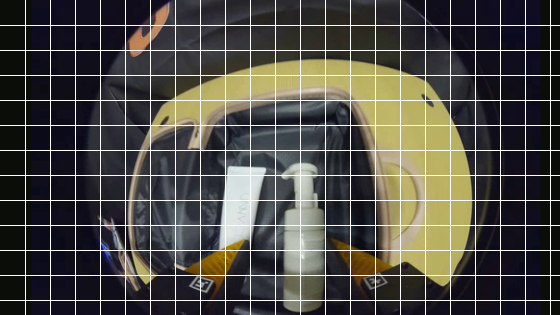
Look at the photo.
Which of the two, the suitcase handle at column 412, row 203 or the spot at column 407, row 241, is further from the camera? suitcase handle at column 412, row 203
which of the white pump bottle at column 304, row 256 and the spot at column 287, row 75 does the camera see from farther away spot at column 287, row 75
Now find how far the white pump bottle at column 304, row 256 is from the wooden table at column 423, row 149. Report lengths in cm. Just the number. 29
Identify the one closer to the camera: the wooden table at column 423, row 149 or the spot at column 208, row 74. wooden table at column 423, row 149
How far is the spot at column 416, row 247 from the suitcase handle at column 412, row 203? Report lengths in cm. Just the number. 8
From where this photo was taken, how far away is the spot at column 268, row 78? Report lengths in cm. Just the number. 38
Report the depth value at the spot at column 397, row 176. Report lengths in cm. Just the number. 21
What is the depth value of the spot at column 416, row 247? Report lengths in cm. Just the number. 15
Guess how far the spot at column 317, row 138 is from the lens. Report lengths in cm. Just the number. 25
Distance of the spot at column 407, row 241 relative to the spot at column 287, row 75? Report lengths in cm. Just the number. 45
